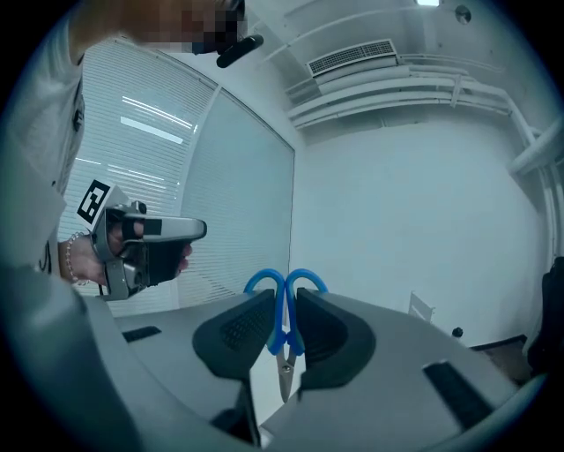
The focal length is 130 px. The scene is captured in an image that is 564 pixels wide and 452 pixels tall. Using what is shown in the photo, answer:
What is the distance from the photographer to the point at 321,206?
4.900 feet

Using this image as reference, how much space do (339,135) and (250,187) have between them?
137.2 centimetres

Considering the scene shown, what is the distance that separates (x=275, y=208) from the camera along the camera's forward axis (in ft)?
4.058

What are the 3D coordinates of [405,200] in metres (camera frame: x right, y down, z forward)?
(1.150, -0.229, 0.985)

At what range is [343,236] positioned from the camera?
4.301 feet

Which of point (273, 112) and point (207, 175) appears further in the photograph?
point (273, 112)

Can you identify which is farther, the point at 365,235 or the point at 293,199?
the point at 293,199

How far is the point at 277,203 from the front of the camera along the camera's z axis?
1.255 m

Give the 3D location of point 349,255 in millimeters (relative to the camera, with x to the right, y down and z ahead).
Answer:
(664, 306, 1246)

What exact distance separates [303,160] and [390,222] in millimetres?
1258

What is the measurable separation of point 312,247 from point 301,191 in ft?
2.241

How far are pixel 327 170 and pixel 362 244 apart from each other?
940 millimetres

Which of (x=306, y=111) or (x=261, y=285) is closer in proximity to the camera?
(x=261, y=285)

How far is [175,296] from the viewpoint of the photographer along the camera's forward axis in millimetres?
569

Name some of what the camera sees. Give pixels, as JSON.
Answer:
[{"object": "blue-handled scissors", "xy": [284, 310]}]

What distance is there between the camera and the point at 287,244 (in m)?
1.412

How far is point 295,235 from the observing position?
1461 mm

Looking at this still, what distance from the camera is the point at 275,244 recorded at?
124.8 cm
